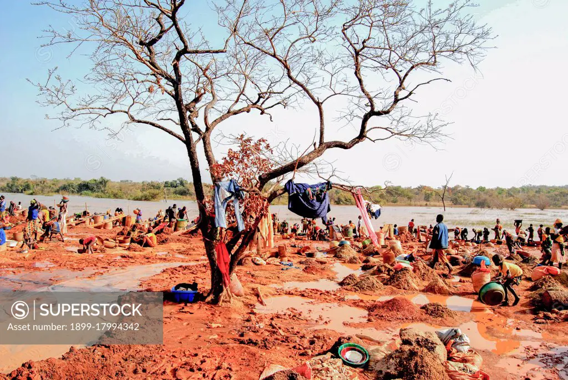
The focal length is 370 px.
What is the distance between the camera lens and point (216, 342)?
18.2 ft

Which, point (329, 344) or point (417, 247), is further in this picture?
point (417, 247)

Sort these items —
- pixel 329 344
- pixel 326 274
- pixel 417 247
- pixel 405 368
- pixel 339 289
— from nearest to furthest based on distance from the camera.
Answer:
1. pixel 405 368
2. pixel 329 344
3. pixel 339 289
4. pixel 326 274
5. pixel 417 247

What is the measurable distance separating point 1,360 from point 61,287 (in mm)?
4188

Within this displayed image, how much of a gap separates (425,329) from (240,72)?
6.23 meters

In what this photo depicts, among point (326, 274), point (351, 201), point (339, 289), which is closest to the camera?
point (339, 289)

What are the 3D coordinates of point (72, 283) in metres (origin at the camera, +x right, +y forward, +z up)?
(-5.17, 9.09, -2.28)

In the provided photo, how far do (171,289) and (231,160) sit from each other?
3.37 metres

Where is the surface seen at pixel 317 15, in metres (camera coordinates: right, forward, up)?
(0.61, 6.87, 3.22)

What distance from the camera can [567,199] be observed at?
51750mm

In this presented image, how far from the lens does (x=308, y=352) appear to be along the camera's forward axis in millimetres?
5285

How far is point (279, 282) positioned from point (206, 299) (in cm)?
294

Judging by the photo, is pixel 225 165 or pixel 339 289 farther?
pixel 339 289

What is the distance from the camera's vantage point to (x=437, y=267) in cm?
1149

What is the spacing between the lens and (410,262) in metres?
12.1

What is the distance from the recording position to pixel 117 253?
1320 centimetres

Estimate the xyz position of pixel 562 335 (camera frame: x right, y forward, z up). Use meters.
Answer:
(4.75, 6.33, -2.48)

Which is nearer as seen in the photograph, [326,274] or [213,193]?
[213,193]

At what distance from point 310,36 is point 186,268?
767 centimetres

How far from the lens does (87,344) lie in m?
5.24

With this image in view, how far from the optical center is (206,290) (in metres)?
8.09

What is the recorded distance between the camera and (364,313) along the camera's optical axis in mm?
7680

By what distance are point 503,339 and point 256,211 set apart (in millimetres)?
4803
